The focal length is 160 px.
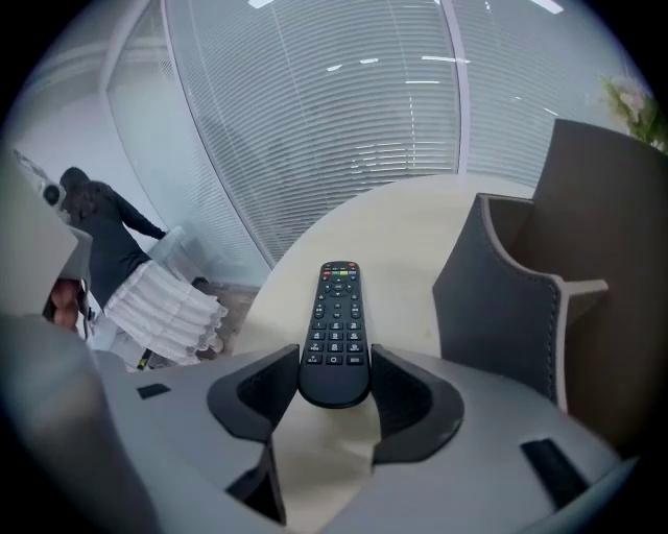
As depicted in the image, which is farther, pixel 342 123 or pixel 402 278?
pixel 342 123

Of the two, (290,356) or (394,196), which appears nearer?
(290,356)

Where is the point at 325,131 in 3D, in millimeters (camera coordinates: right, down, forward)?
(-34, -497, 469)

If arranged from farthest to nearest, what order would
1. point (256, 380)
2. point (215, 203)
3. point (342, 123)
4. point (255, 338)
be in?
point (215, 203), point (342, 123), point (255, 338), point (256, 380)

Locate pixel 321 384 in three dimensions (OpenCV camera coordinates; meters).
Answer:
(-0.009, 0.082, 0.096)

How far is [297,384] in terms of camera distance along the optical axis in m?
0.098

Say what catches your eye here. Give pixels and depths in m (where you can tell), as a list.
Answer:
- remote [336,313]: 0.134 m
- container [500,292]

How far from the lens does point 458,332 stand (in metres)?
0.088

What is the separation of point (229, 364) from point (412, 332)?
13.9cm

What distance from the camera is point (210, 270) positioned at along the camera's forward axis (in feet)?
4.431

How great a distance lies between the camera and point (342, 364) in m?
0.105

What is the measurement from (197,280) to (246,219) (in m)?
1.309

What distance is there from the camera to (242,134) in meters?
0.502

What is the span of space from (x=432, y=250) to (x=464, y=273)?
0.114 metres

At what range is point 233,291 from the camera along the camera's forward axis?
132.5cm

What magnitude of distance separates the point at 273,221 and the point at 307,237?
2.066 feet

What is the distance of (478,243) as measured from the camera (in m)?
0.077

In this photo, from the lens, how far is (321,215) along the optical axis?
727 mm
